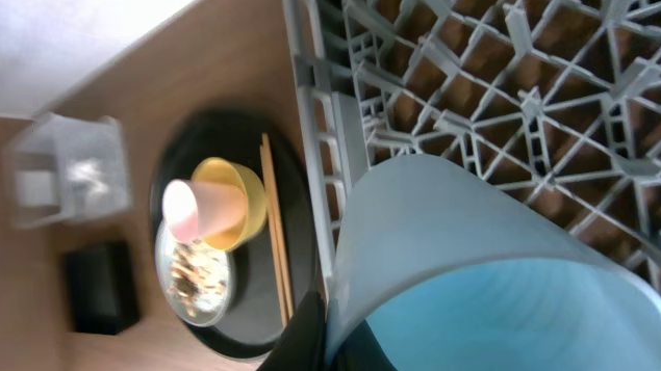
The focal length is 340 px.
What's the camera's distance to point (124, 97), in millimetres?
657 millimetres
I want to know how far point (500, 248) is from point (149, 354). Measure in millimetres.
771 millimetres
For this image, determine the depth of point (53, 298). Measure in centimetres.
93.4 centimetres
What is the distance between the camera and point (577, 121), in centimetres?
25.3 centimetres
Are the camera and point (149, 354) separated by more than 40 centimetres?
yes
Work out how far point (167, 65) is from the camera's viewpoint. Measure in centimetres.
57.1 centimetres
